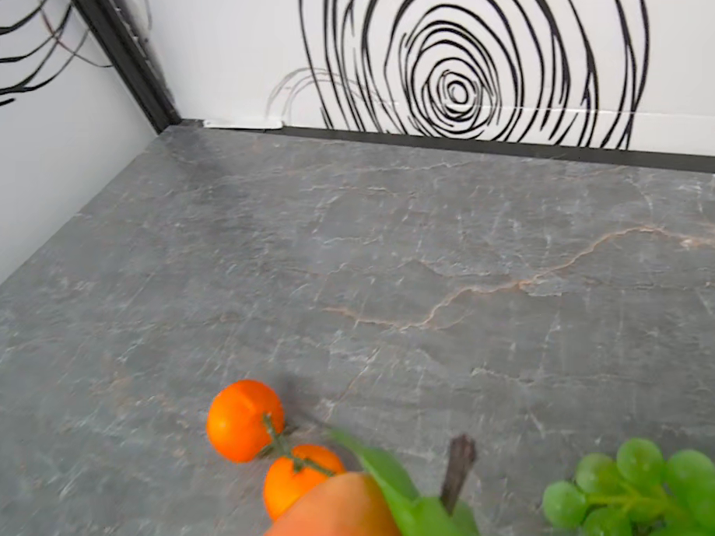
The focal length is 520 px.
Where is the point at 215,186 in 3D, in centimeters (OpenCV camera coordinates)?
(-14.3, -7.3, 54.6)

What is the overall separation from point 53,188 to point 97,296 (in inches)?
9.41

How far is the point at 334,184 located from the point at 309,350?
0.17 metres

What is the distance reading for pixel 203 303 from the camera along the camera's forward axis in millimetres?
425

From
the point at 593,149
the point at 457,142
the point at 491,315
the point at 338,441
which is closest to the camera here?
the point at 338,441

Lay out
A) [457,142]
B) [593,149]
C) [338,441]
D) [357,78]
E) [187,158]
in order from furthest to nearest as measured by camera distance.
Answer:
[187,158], [357,78], [457,142], [593,149], [338,441]

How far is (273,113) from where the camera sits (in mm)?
633

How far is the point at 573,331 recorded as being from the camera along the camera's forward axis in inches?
11.52

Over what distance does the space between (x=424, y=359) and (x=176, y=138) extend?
18.45 inches

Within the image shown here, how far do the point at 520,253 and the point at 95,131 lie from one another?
1.867 ft

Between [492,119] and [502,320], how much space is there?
0.22 metres

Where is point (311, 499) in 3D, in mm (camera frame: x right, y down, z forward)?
(-8, 39, 89)

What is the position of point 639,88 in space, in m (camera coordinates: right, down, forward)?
(0.201, -0.117, 0.385)

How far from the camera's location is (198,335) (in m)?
0.40

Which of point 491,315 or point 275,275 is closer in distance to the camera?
point 491,315

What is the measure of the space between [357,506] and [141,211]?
1.765 ft

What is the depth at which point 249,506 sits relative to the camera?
286 mm

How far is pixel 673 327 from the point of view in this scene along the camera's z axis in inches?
10.79

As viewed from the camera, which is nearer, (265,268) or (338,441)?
(338,441)

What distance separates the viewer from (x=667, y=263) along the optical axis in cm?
30.3

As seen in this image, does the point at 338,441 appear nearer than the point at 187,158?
Yes

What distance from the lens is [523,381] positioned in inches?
11.09

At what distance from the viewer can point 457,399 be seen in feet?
0.94
